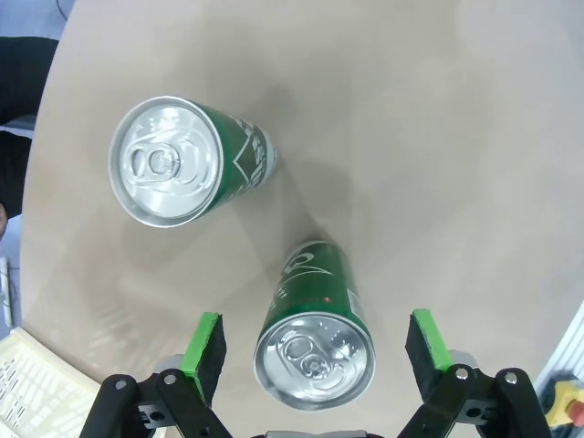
| distance camera to the spot at (346, 86) | 23 cm |
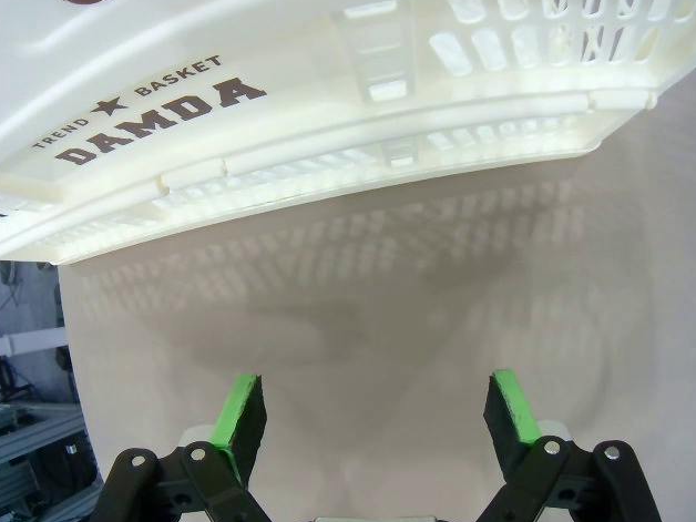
| distance camera to the basket wall located at (325, 116) | 12 cm |
